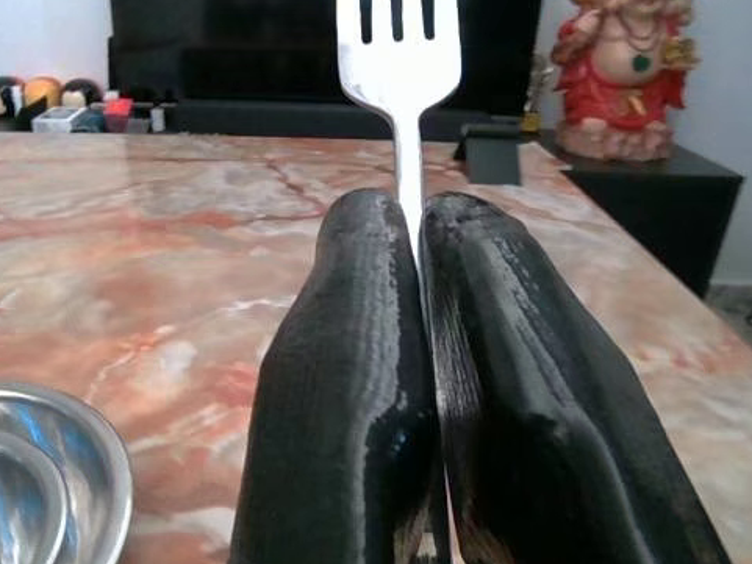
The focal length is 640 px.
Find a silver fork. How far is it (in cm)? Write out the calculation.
Location: (397, 78)
Opposite edges: (340, 75), (460, 70)
Span in the image = sqrt((460 - 340)**2 + (75 - 70)**2) = 120 px
Real span ~ 2.2 cm
Distance = focal length * real span / span in the image = 640 * 2.2 / 120 = 11.7 cm
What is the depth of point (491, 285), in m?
0.07
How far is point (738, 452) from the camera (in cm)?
33.1
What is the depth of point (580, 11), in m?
1.46
